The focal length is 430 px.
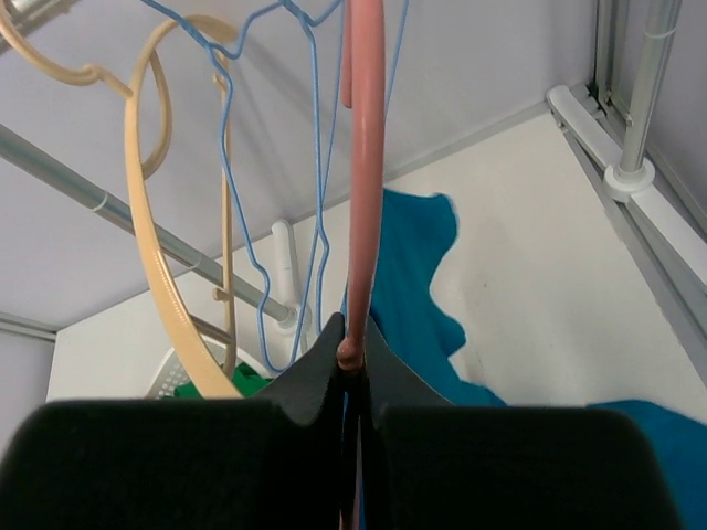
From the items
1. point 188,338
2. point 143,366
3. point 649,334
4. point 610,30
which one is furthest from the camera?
point 143,366

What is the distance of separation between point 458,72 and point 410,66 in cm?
7.4

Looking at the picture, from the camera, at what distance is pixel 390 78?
0.579 m

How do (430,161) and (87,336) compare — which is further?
(87,336)

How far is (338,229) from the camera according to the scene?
74.2cm

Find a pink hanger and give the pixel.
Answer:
[365, 166]

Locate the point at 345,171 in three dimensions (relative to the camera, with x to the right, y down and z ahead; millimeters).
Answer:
(-22, -159, 716)

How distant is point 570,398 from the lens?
1.648 feet

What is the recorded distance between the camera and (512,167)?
647 mm

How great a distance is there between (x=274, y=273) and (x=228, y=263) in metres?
0.419

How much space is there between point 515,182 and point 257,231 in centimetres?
45.7

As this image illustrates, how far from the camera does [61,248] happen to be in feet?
2.430

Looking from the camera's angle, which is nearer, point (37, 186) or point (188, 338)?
point (188, 338)

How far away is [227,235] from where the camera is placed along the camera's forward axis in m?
0.361

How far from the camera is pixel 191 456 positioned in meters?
0.032

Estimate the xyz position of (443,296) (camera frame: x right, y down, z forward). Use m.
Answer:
(0.121, 0.041, 0.615)

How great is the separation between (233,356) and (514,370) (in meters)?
0.373

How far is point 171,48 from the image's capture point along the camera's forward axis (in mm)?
484
